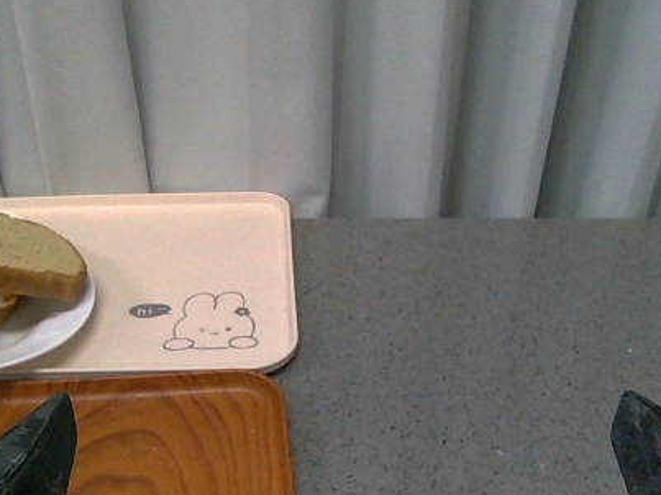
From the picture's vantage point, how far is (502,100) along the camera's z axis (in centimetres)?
63.1

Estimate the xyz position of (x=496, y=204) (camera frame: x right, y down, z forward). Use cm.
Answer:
(16.7, -4.4, 68.1)

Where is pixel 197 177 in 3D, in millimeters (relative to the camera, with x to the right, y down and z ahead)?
(-132, -69, 642)

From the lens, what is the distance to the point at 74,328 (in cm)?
45.7

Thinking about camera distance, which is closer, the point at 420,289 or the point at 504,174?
the point at 420,289

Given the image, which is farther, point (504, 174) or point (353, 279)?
point (504, 174)

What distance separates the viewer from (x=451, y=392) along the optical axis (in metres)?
0.439

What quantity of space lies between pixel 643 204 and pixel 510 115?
0.177m

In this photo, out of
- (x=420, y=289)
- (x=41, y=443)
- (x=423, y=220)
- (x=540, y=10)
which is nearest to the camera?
(x=41, y=443)

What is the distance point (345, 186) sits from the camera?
66.8cm

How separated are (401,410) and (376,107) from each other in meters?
0.307

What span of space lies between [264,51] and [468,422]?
1.154ft

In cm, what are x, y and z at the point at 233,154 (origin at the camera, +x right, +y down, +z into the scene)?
(-9.4, -8.9, 62.8)

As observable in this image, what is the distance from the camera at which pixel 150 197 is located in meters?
0.635

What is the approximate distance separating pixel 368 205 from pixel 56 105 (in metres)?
0.314

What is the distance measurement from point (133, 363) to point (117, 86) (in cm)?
26.5

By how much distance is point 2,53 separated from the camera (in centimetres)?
56.6

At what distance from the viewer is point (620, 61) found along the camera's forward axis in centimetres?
61.7

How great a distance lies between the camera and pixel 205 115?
605 millimetres

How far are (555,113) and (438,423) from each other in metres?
0.375

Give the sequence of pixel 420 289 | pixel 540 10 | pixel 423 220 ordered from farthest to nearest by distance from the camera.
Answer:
pixel 423 220 > pixel 540 10 > pixel 420 289

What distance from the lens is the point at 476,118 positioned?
0.650 meters

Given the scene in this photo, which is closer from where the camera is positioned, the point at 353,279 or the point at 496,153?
the point at 353,279
